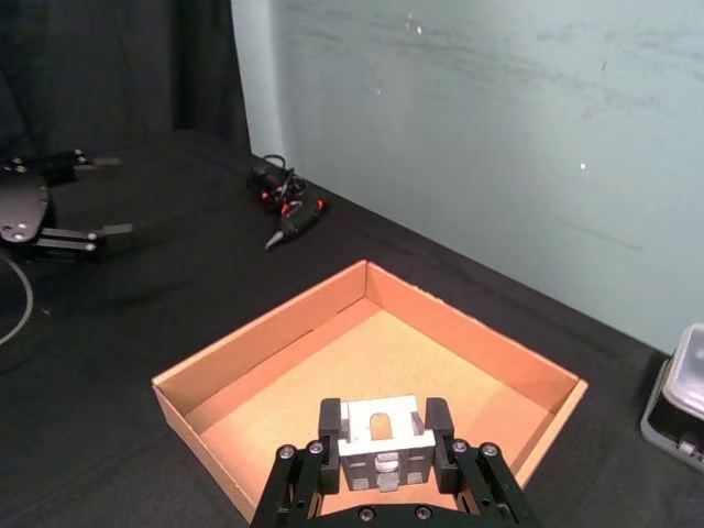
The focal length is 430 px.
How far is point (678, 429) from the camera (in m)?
0.277
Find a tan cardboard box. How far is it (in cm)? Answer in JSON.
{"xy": [363, 336], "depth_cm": 36.8}
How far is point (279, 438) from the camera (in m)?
0.286
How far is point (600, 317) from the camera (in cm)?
67.7
